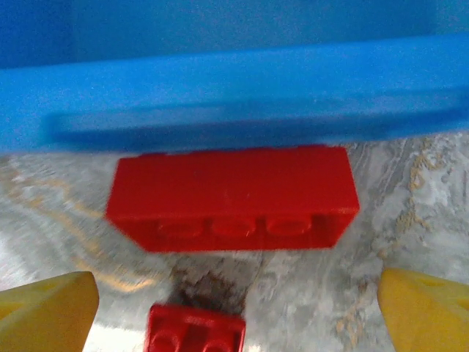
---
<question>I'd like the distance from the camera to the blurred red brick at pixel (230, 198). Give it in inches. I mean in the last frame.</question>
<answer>2.9 inches</answer>
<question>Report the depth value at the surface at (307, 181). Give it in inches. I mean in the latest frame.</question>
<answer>2.9 inches</answer>
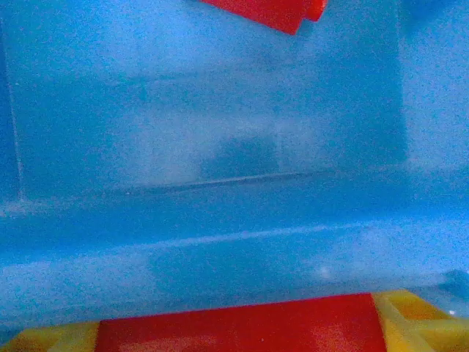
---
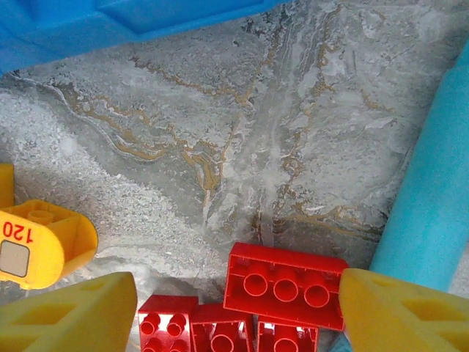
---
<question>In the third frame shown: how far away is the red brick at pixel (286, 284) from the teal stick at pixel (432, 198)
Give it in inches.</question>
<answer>3.2 inches</answer>
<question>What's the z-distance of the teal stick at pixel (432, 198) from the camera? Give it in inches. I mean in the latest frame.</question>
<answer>5.2 inches</answer>
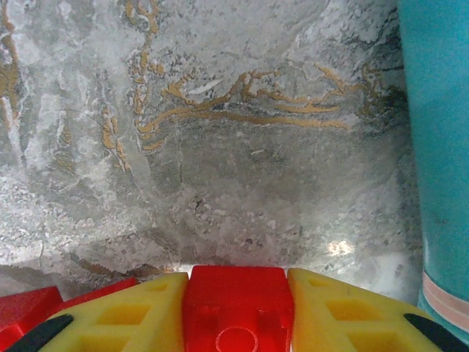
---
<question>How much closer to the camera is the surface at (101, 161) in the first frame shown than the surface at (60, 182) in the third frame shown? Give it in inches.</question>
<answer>3.1 inches</answer>
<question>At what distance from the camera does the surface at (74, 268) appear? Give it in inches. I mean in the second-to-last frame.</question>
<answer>6.9 inches</answer>
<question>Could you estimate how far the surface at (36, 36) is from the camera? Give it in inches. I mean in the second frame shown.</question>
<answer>3.6 inches</answer>
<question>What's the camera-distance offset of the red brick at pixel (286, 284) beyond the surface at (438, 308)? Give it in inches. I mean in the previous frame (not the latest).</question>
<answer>3.2 inches</answer>
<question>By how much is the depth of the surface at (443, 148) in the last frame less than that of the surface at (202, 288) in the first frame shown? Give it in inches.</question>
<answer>1.5 inches</answer>
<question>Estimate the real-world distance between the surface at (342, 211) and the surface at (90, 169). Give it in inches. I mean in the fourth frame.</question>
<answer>3.4 inches</answer>
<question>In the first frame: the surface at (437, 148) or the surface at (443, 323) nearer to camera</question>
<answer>the surface at (443, 323)</answer>
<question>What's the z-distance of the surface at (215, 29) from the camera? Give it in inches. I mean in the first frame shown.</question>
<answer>4.0 inches</answer>
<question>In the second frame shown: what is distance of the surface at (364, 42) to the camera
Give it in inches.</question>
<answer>3.6 inches</answer>
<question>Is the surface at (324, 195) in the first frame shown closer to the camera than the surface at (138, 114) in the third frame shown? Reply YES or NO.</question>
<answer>YES</answer>
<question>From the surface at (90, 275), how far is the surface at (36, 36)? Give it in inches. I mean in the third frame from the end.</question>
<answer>3.5 inches</answer>
